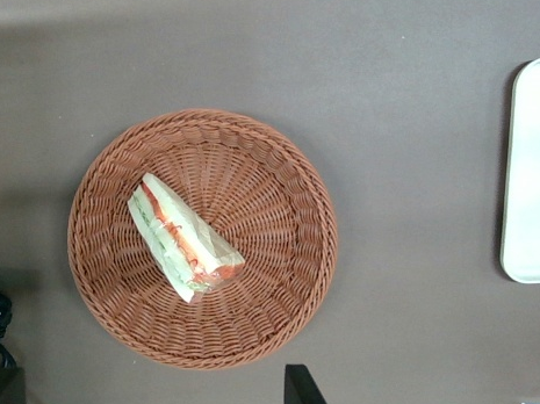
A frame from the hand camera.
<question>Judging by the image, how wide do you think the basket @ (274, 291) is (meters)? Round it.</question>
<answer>Probably around 0.29 meters.</answer>
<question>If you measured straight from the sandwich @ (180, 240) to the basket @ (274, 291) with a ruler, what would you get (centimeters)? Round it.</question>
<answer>Looks like 16 centimeters.</answer>
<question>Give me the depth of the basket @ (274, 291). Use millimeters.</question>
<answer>I'd estimate 536 millimeters.</answer>
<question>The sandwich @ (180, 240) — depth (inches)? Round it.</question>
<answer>About 17 inches.</answer>
